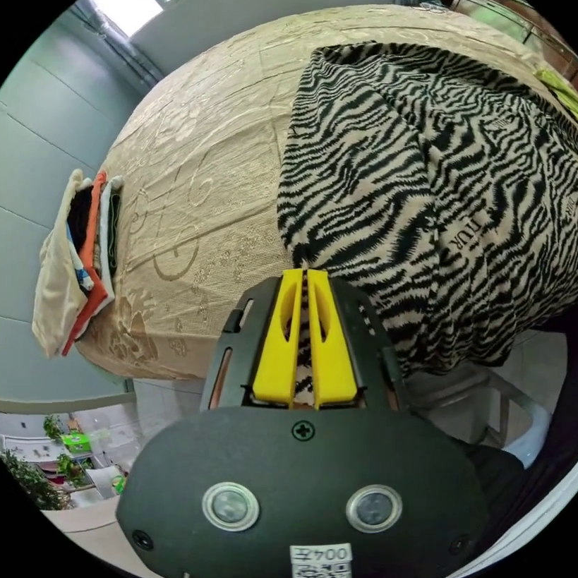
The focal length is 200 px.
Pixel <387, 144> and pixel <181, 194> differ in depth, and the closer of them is pixel <387, 144>.
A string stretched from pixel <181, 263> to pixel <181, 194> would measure 141mm.
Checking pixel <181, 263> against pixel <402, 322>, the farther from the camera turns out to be pixel <181, 263>.
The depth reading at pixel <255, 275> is 222mm.
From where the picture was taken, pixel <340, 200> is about 202mm away.
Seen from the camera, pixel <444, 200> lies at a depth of 159mm.
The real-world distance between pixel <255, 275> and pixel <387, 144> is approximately 223mm.
